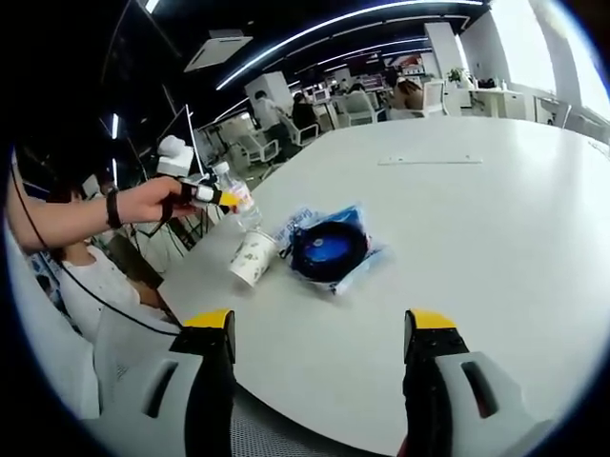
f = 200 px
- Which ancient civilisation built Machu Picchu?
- Machu Picchu was built by the Inca civilisation in the 15th century.
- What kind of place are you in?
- An open-plan office
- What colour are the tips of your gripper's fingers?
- Yellow
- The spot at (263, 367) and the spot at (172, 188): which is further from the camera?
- the spot at (172, 188)
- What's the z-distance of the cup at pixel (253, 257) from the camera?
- roughly 0.300 metres
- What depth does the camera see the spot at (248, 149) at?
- roughly 3.102 metres
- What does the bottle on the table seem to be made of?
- It seems to be made of clear plastic.
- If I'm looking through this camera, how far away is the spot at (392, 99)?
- roughly 2.131 metres
